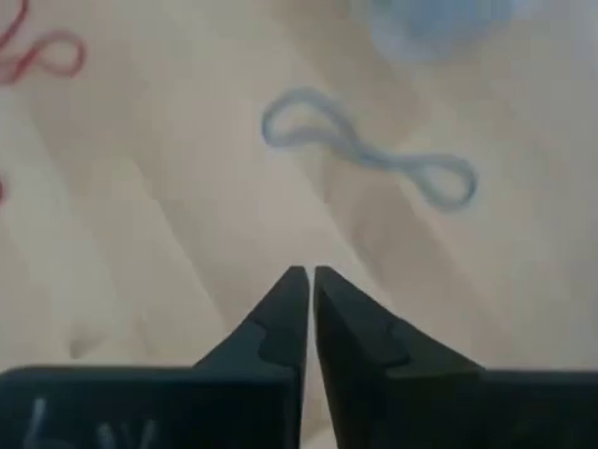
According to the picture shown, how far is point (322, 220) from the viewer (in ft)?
0.865

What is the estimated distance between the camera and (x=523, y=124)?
0.917 feet

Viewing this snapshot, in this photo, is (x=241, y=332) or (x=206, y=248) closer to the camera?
(x=241, y=332)

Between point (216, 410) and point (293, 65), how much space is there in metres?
0.279

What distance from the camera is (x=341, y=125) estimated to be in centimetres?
27.5

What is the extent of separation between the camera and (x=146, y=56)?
28.0cm

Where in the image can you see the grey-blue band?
[373, 160]

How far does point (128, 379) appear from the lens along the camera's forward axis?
0.034m

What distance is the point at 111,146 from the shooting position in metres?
0.267

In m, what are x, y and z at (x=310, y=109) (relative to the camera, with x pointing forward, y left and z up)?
(0.277, -0.008, 0.078)

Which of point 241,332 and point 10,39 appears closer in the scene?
point 241,332

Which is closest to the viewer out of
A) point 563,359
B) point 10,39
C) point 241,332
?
point 241,332

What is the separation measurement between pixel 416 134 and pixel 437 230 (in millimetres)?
65

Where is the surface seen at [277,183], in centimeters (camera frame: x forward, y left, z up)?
(26.7, 1.5, 2.7)

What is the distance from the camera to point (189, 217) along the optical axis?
261 millimetres

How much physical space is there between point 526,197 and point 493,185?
2.2 centimetres

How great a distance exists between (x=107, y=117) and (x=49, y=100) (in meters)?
0.046

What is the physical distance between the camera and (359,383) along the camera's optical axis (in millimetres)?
71
